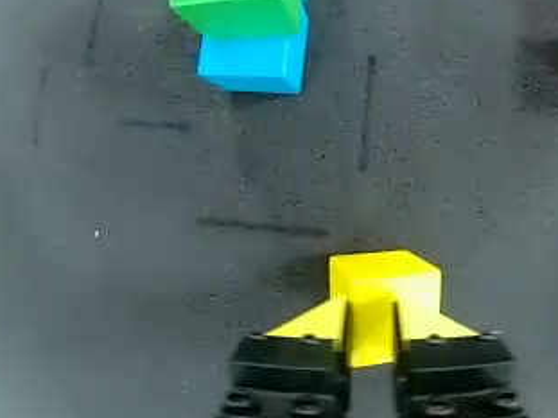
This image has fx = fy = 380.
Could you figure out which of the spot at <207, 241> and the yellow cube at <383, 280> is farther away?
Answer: the spot at <207, 241>
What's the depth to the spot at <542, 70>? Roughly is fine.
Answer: approximately 115 millimeters
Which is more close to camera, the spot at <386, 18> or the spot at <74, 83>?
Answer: the spot at <386, 18>
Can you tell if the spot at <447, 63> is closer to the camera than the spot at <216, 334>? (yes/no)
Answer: yes
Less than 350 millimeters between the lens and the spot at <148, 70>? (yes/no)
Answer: yes
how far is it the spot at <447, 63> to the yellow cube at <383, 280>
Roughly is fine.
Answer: approximately 85 millimeters
